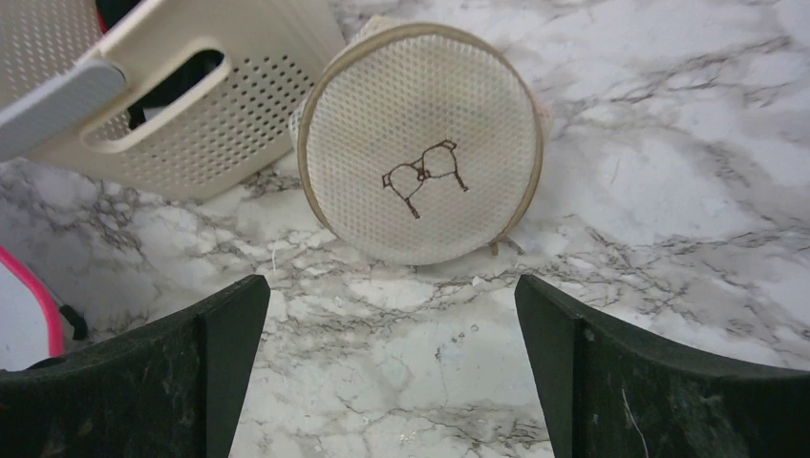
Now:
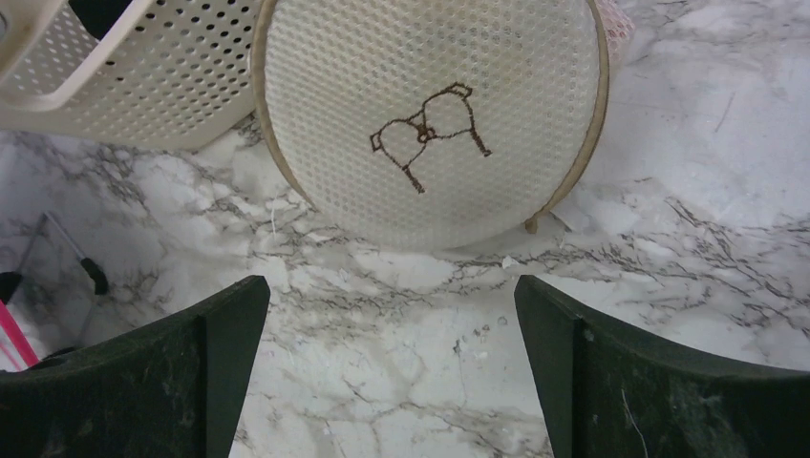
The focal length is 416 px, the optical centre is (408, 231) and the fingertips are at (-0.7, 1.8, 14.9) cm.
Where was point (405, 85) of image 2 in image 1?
[411, 140]
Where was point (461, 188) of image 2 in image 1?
[447, 215]
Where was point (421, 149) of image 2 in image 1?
[419, 185]
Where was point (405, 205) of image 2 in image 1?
[405, 228]
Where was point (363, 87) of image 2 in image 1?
[381, 140]
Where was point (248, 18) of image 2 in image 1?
[280, 95]
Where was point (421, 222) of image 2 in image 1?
[416, 241]
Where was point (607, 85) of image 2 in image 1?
[541, 146]
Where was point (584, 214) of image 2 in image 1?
[531, 239]
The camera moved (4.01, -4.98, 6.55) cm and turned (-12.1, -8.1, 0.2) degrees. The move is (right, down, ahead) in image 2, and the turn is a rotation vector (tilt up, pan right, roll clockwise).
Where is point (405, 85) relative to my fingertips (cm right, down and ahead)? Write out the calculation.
Match in image 1: (411, 140)
Lens distortion: small
With the camera's turn undone = (411, 140) rotated by (12.1, 8.1, -0.2) degrees = (472, 40)
Parallax in x = 472 - 405 = 67 px
Pixels from centre = 472 - 408 = 64 px
Depth = (focal length · move right - pixels from centre · move ahead) / parallax = (416 · 4.01 - 64 · 6.55) / 67 = (1668.16 - 419.2) / 67 = 1248.96 / 67 = 18.6 cm
Right of the camera = (x - centre x) · depth / focal length = (405 - 408) · 18.6 / 416 = -0.1 cm
Down from the camera = (y - centre y) · depth / focal length = (85 - 231) · 18.6 / 416 = -6.5 cm
Offset = (right, down, depth) - fingertips = (-0.1, -6.5, 18.6) - (-0.7, 1.8, 14.9) = (0.6, -8.3, 3.7) cm
Between the fingers? no
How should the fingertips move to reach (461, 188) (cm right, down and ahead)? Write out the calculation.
Match in image 1: (447, 215)
Lens distortion: small
With the camera's turn undone = (447, 215) rotated by (12.1, 8.1, -0.2) degrees = (510, 123)
Parallax in y = 123 - 188 = -65 px
Pixels from centre = 123 - 231 = -108 px
Depth = (focal length · move down - pixels from centre · move ahead) / parallax = (416 · (-4.98) - (-108) · 6.55) / (-65) = (-2071.68 - (-707.4)) / (-65) = -1364.28 / (-65) = 21.0 cm
Right of the camera = (x - centre x) · depth / focal length = (461 - 408) · 21.0 / 416 = 2.7 cm
Down from the camera = (y - centre y) · depth / focal length = (188 - 231) · 21.0 / 416 = -2.2 cm
Offset = (right, down, depth) - fingertips = (2.7, -2.2, 21.0) - (-0.7, 1.8, 14.9) = (3.4, -4.0, 6.1) cm
Between the fingers? no
